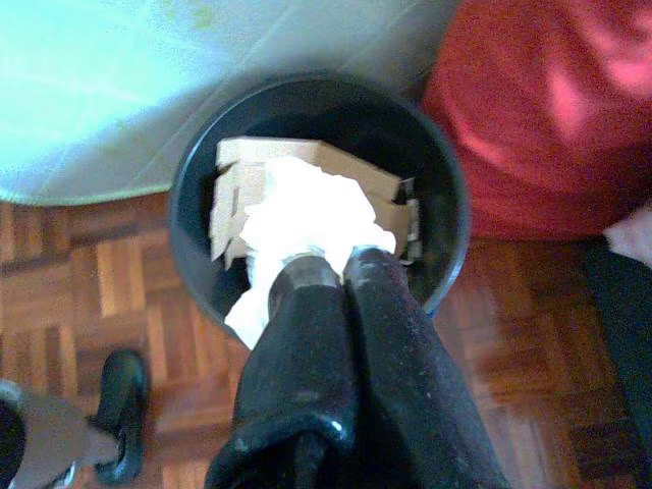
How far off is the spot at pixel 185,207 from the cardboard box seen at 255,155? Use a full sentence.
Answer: The segment joining the cardboard box seen at 255,155 and the spot at pixel 185,207 has a length of 9.8 cm.
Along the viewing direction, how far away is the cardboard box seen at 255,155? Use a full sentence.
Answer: Along the camera's viewing axis, the cardboard box seen at 255,155 is 46.3 cm out.
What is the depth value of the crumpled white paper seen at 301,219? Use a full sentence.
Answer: The distance from the camera to the crumpled white paper seen at 301,219 is 10.2 cm.
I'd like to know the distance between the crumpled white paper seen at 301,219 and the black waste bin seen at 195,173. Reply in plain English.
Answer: Straight-line distance, the crumpled white paper seen at 301,219 to the black waste bin seen at 195,173: 36.2 cm.
